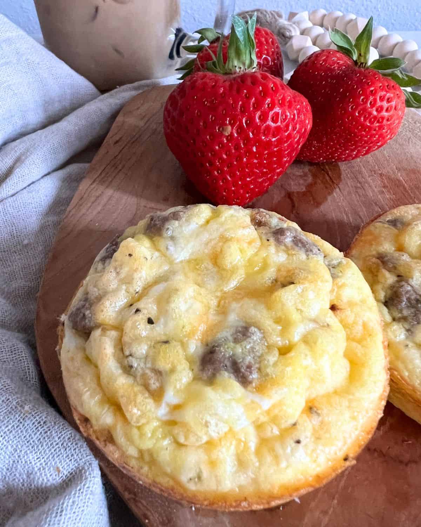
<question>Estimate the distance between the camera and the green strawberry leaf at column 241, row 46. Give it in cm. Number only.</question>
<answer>19.7</answer>
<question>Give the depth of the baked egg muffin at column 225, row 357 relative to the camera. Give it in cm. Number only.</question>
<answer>15.6</answer>
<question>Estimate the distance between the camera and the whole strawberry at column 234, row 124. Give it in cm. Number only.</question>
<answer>19.7</answer>
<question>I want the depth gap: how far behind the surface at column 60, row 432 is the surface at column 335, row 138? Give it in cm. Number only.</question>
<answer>5.5</answer>
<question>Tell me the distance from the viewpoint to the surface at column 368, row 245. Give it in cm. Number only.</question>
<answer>19.0</answer>
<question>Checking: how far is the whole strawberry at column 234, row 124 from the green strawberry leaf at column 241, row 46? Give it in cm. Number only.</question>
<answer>2.2</answer>
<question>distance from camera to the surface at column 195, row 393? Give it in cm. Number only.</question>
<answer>15.3</answer>
